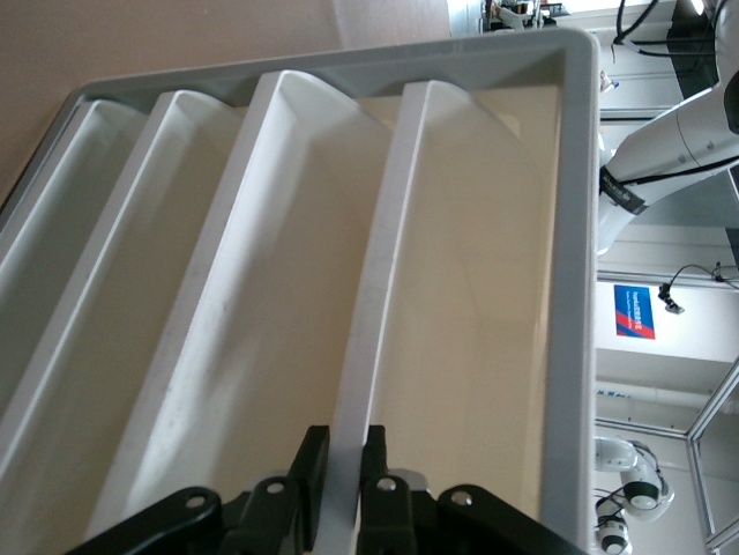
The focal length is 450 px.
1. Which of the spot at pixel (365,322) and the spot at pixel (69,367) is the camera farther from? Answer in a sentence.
Of the spot at pixel (365,322) and the spot at pixel (69,367), the one farther from the camera is the spot at pixel (69,367).
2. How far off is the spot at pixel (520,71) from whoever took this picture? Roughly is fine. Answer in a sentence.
Looking through the camera, the spot at pixel (520,71) is about 189mm away.
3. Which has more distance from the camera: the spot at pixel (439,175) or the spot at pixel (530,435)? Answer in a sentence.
Between the spot at pixel (530,435) and the spot at pixel (439,175), the greater distance from the camera belongs to the spot at pixel (439,175).
